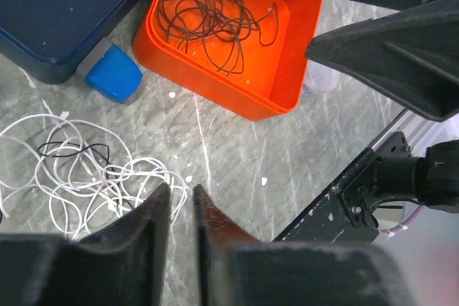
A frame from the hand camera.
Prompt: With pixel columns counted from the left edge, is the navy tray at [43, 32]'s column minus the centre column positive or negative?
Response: Negative.

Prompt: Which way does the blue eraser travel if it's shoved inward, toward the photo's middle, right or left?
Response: Right.

